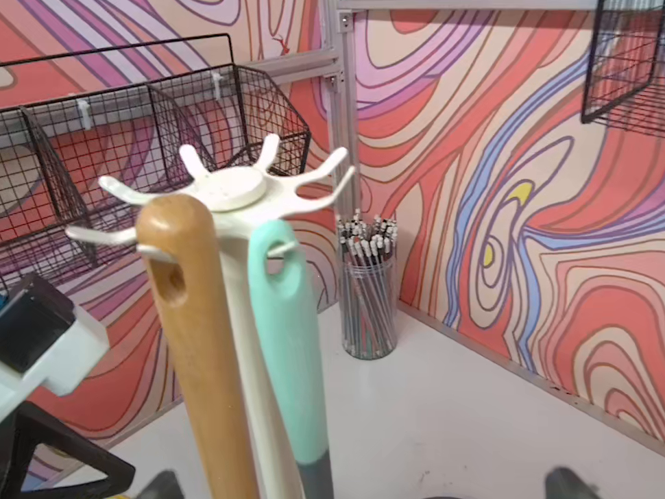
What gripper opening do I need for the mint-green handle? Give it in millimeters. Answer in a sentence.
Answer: The mint-green handle is roughly 19 mm across.
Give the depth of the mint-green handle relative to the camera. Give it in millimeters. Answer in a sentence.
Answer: Looking through the camera, the mint-green handle is about 142 mm away.
